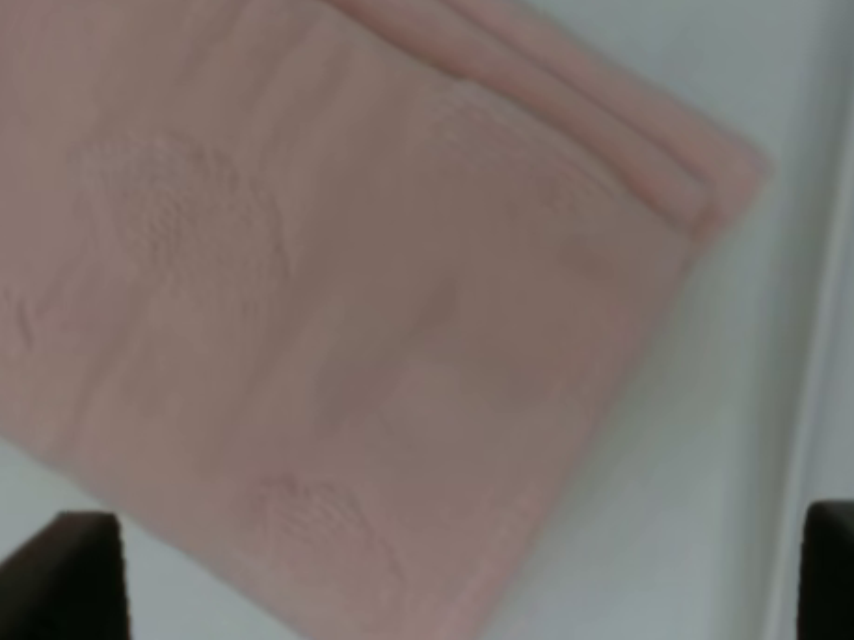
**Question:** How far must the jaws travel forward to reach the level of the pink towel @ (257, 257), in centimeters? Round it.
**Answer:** 10

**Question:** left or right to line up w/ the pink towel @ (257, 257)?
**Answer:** left

